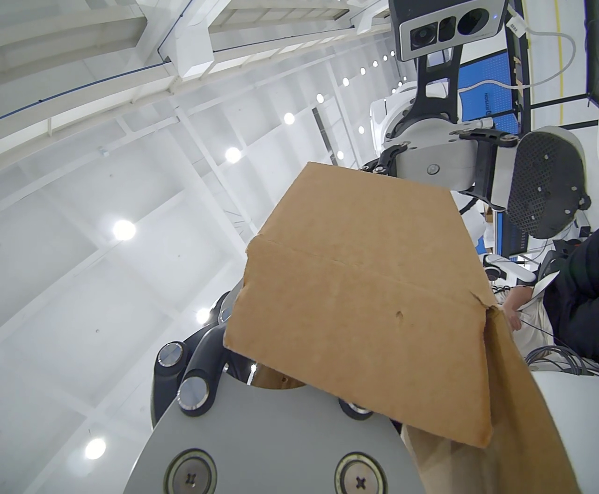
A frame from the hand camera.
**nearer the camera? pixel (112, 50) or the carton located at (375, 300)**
the carton located at (375, 300)

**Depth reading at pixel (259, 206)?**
4.47 m

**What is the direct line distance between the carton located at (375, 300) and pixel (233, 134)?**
4.62 m

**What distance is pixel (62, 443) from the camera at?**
2.67 m

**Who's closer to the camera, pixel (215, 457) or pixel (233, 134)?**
pixel (215, 457)

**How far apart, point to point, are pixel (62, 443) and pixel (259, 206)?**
4.51 m

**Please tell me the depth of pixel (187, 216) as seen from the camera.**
3.63 m

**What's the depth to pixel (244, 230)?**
4.22 m

